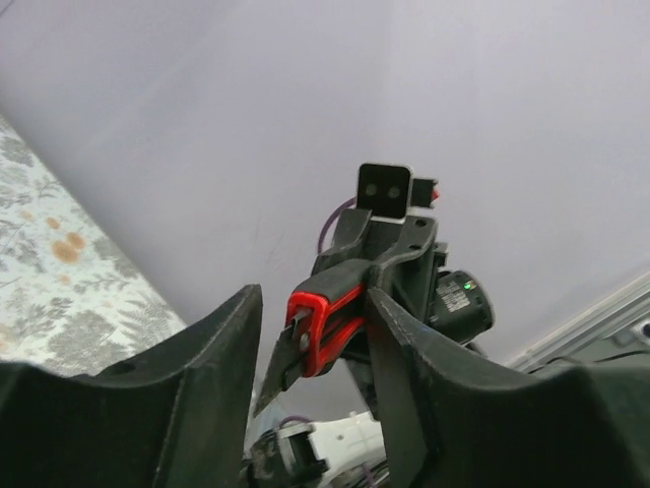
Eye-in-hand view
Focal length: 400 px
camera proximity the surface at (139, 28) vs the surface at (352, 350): the surface at (352, 350)
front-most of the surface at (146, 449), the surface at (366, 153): the surface at (146, 449)
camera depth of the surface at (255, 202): 70.2 cm
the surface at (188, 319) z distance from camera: 74.3 cm
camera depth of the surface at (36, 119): 68.2 cm
